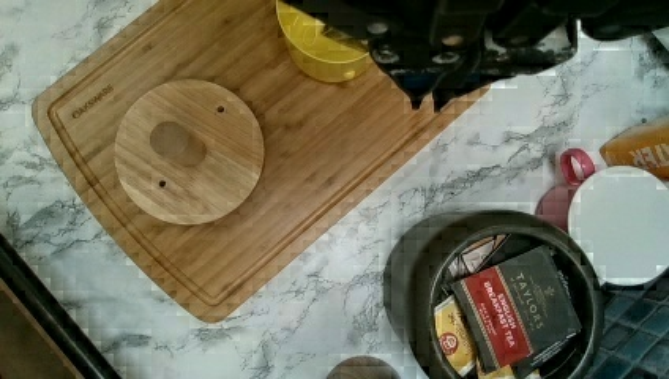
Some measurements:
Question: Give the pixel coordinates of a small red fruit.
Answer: I can't spot any small red fruit.

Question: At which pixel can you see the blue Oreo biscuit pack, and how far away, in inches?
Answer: This photo doesn't show any blue Oreo biscuit pack.

